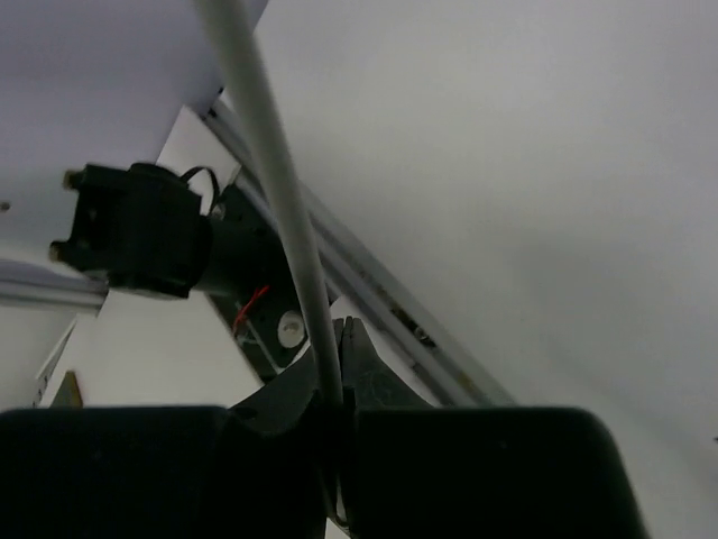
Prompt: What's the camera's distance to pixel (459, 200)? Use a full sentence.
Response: The depth of pixel (459, 200) is 0.271 meters.

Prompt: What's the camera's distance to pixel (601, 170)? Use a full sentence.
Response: The depth of pixel (601, 170) is 0.219 meters.

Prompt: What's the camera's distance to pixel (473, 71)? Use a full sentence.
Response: The depth of pixel (473, 71) is 0.281 meters.

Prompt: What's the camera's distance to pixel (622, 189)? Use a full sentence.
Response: The depth of pixel (622, 189) is 0.211 meters.

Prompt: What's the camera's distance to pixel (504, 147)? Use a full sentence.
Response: The depth of pixel (504, 147) is 0.257 meters.

